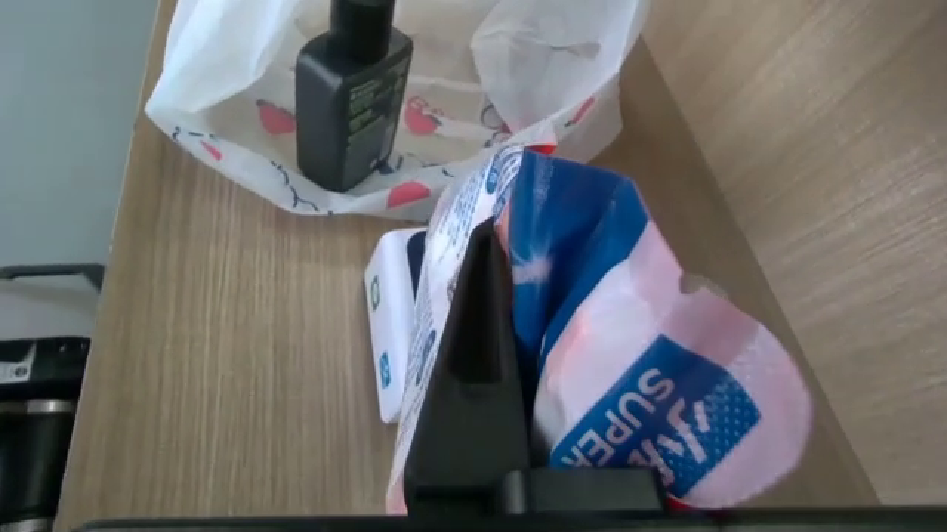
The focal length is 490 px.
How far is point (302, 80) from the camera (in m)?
0.259
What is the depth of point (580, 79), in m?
0.385
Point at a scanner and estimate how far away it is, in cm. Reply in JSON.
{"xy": [394, 343], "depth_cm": 23.5}
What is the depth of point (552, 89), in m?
0.399
